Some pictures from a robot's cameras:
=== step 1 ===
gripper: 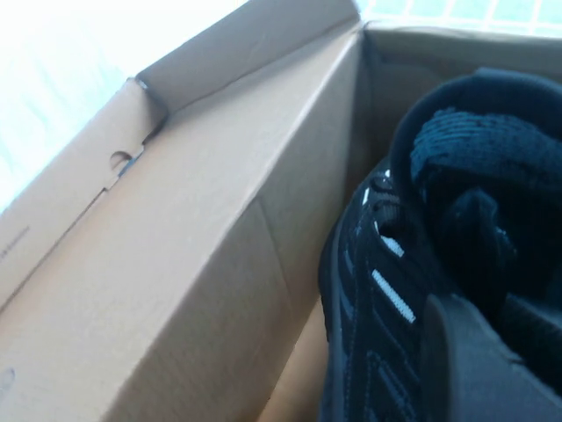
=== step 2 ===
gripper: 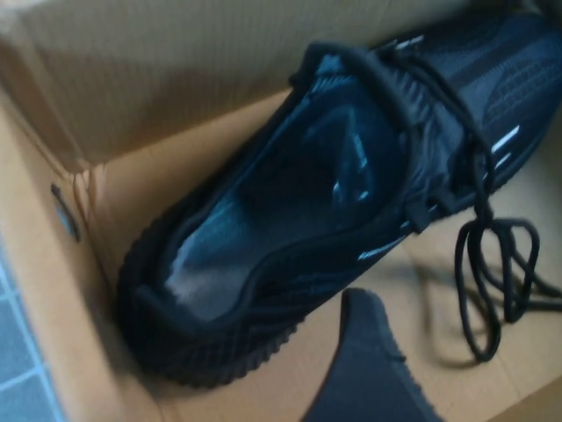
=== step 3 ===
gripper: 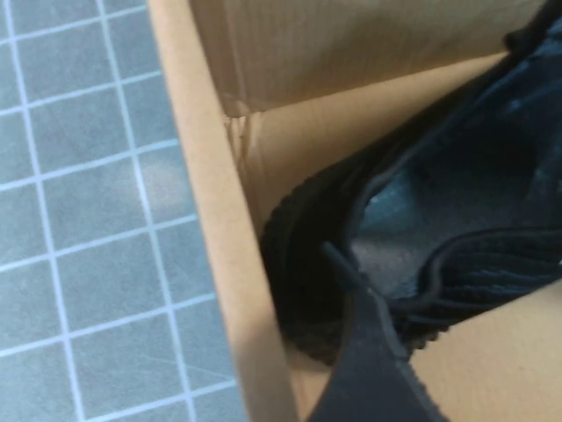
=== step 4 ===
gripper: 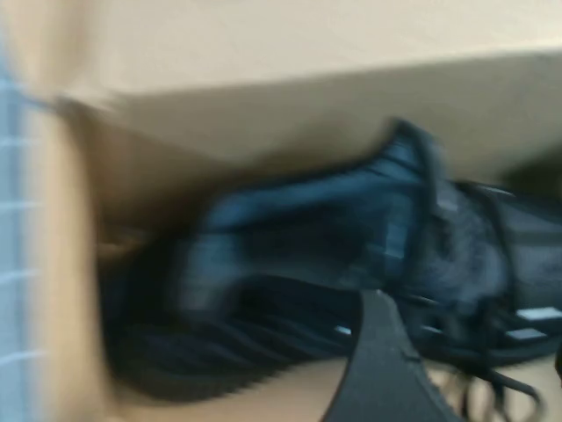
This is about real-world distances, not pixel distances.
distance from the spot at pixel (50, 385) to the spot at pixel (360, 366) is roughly 10 cm
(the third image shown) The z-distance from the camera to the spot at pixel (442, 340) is 24 cm.
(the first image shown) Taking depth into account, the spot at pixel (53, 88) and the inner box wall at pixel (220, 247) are 22 cm apart.
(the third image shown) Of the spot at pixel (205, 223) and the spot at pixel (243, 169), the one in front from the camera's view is the spot at pixel (205, 223).
